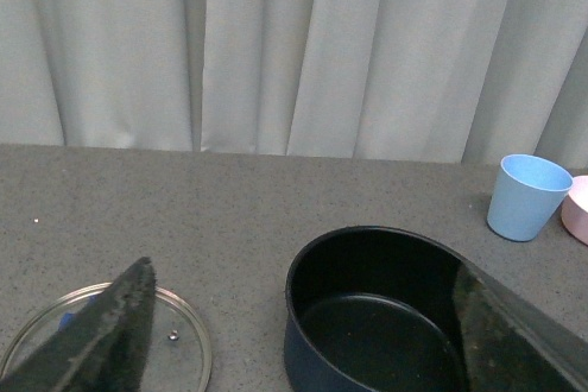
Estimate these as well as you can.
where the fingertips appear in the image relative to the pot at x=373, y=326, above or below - above
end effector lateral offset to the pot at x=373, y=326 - 99 millimetres right
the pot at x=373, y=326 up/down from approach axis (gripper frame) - 260 millimetres down
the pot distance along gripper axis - 234 millimetres
